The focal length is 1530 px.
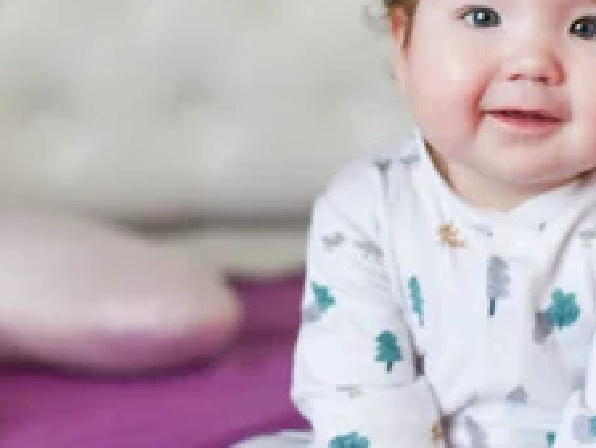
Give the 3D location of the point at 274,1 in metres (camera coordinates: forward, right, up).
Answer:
(2.15, -0.03, 0.31)

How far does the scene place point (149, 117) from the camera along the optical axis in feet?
7.13

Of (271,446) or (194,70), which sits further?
(194,70)

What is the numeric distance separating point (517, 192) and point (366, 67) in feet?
3.48

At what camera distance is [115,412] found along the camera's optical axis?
1567 mm

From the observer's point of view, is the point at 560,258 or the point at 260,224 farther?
the point at 260,224

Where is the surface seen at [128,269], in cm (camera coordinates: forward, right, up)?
(171, -18, -5)

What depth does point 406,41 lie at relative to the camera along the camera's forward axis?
1085 millimetres

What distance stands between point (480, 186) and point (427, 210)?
0.14 ft

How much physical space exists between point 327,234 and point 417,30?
178mm

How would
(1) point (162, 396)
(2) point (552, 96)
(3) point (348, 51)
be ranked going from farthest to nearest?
(3) point (348, 51)
(1) point (162, 396)
(2) point (552, 96)

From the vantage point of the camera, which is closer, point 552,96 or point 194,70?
point 552,96

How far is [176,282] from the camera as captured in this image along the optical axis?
1703 millimetres

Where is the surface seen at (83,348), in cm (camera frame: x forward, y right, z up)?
(168, -23, -13)

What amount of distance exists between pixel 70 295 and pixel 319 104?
2.01 ft

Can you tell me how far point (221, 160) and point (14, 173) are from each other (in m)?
0.28

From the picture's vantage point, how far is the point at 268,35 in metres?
2.14

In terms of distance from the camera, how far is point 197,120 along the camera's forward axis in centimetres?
218

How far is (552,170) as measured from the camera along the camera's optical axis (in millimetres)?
1020

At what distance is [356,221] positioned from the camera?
1.14 metres

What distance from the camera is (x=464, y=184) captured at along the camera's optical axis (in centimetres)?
111

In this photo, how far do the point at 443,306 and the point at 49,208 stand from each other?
0.91 meters

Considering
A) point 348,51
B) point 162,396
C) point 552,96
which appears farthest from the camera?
point 348,51
